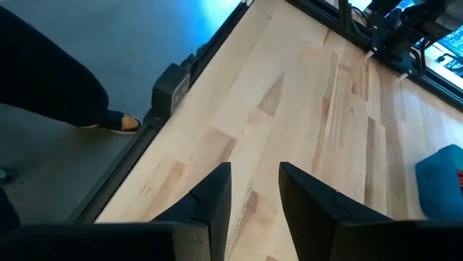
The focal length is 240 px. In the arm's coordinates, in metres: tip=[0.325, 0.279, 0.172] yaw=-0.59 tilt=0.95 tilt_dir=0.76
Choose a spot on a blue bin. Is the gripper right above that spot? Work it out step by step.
Blue bin: at (439, 189)
Where the gripper would land: (196, 232)
Offset right in the picture ~ 0.385 m
Offset up in the picture ~ 0.078 m
Picture right, in the arm's axes = (cos(yaw), sin(yaw)) = (cos(-0.59), sin(-0.59)) = (0.831, -0.556)
Picture up, in the arm's axes = (-sin(yaw), cos(yaw)) = (0.556, 0.831)
Move = offset right * picture right + offset up * picture up = 0.385 * (0.831, -0.556) + 0.078 * (0.556, 0.831) = (0.363, -0.149) m
Target = tip + move = (0.325, 0.279) + (0.363, -0.149) = (0.688, 0.130) m
Length of the move = sqrt(0.363**2 + (-0.149)**2) = 0.392 m
Lined up (within 0.02 m)? 0.392 >= 0.02, so no
